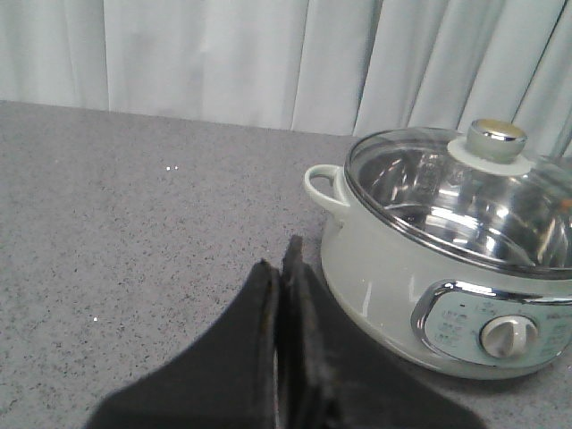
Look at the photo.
Query: Estimate the offset from the camera to the white knob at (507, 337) in millimeters, expressed along x forward, y right, z up.
Result: 312, 156, -101
